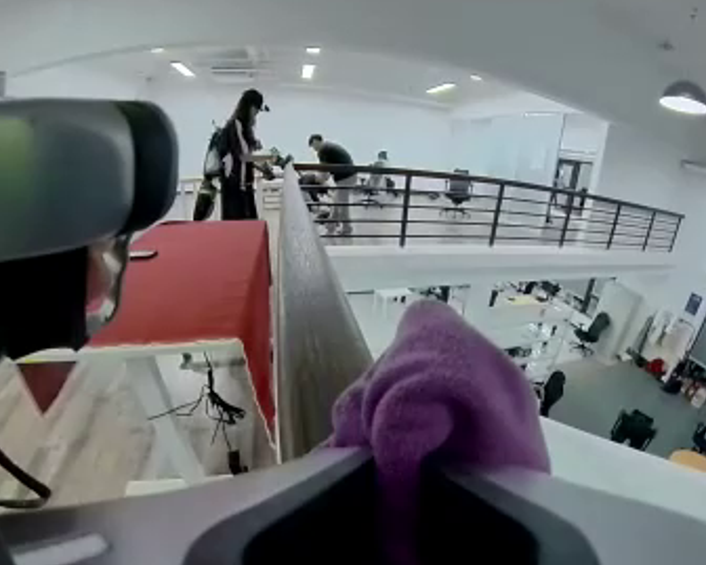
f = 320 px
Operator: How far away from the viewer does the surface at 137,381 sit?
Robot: Roughly 30.3 in.
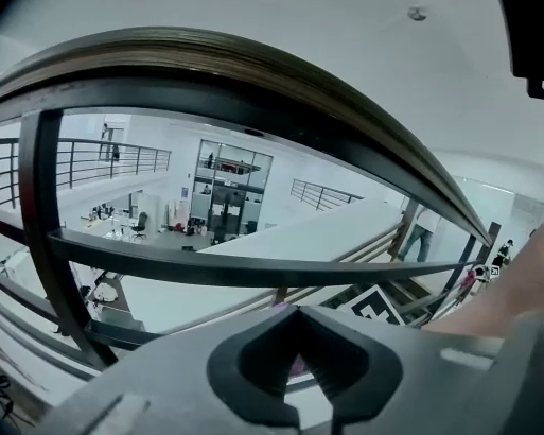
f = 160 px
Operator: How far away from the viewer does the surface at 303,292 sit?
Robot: Roughly 83.2 in.
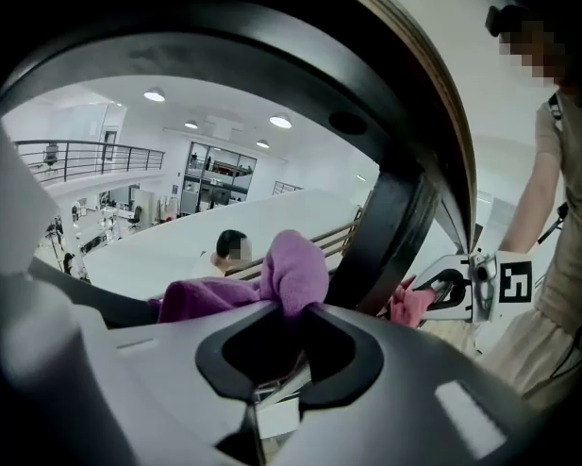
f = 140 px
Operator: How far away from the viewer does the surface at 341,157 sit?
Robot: Roughly 113.6 in.
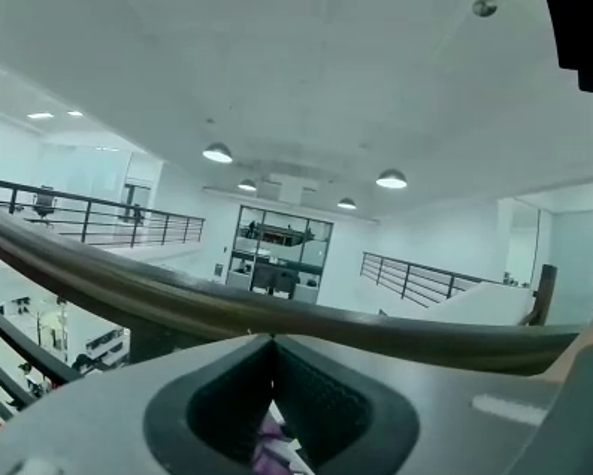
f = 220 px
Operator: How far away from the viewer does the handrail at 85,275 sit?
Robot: Roughly 8.4 in.
